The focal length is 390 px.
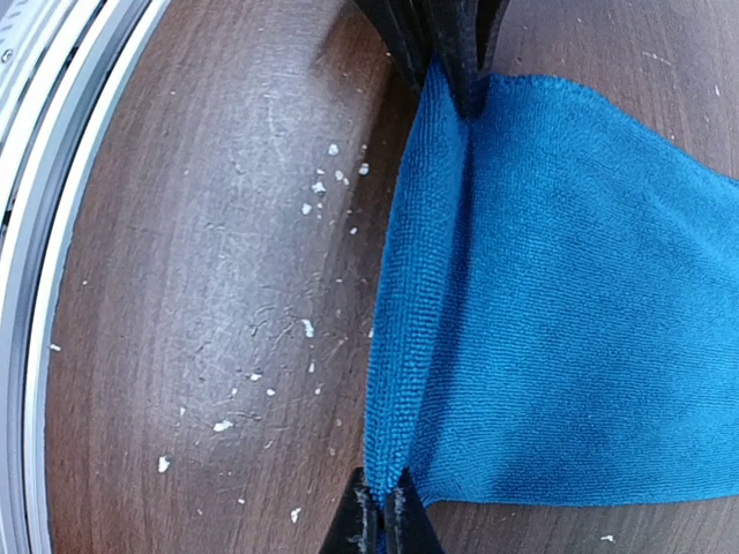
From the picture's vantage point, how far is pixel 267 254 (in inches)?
5.09

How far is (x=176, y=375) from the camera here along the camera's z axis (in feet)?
0.410

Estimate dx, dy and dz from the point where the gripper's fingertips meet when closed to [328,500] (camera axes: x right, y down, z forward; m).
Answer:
(-0.018, 0.024, 0.028)

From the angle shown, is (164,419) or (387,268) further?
(164,419)

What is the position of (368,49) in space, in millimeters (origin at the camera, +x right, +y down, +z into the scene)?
(-2, -89, 138)

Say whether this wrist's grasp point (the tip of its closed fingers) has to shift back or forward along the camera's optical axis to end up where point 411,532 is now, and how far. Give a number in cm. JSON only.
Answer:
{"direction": "back", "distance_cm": 3.0}

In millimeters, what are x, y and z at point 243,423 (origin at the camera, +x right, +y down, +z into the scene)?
(-45, 51, 123)

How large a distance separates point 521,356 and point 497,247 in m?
0.036

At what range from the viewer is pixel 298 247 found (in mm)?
129

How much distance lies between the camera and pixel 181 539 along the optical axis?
11.8 centimetres

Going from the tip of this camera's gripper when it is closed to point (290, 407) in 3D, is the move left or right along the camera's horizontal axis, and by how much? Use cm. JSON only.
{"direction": "left", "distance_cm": 3.0}

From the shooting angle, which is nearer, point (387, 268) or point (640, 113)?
point (387, 268)

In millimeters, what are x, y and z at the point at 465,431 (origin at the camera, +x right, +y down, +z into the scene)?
(28, 49, 113)

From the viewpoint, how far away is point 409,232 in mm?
102

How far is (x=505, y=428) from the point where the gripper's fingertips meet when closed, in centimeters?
4.8

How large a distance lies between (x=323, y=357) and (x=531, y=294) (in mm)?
71

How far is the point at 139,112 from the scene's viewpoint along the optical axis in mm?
136

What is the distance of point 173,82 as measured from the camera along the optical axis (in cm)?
13.8

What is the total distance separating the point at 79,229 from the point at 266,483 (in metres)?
0.126

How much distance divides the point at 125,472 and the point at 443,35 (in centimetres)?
18.9

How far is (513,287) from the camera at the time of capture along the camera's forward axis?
0.393ft

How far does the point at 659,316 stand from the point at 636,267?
0.022 metres

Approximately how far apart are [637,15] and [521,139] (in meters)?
0.128

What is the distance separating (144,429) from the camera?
123mm

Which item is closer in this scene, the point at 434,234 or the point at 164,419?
the point at 434,234
